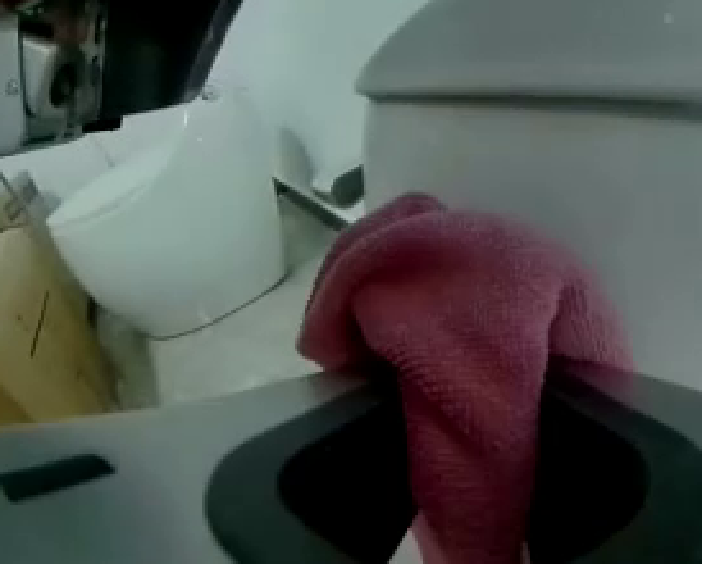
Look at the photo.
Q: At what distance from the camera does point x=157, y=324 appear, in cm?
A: 114.1 centimetres
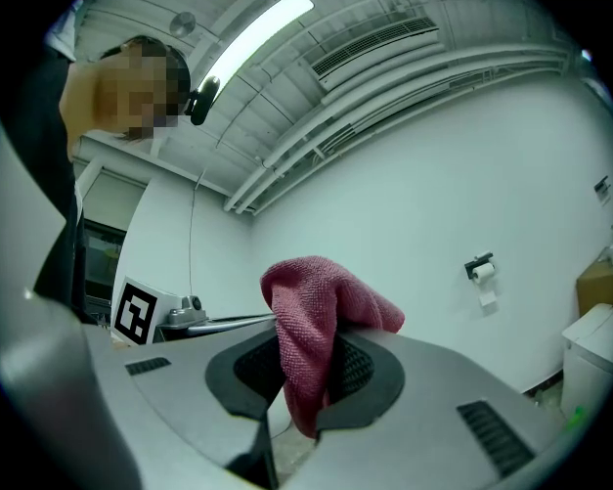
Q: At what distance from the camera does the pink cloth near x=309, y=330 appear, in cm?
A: 7.4 centimetres
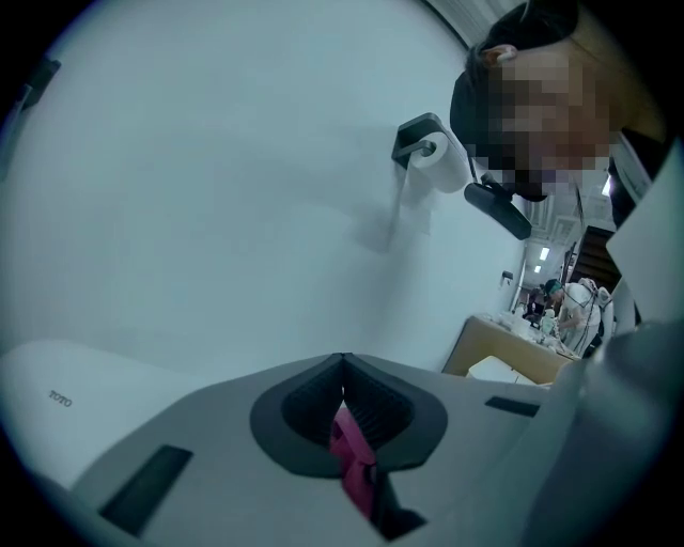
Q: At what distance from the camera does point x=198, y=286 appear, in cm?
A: 19.7 centimetres
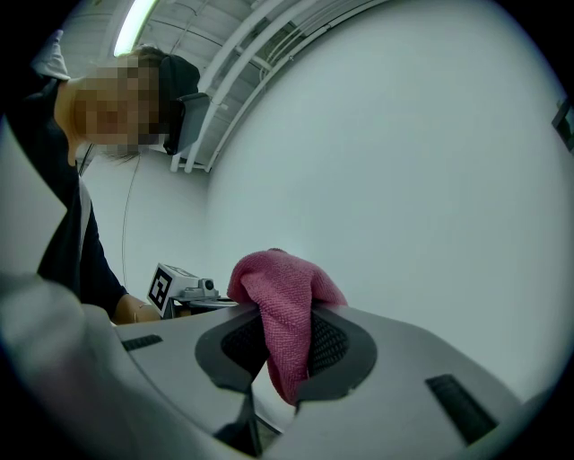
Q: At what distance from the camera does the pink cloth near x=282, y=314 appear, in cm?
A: 7.9 centimetres
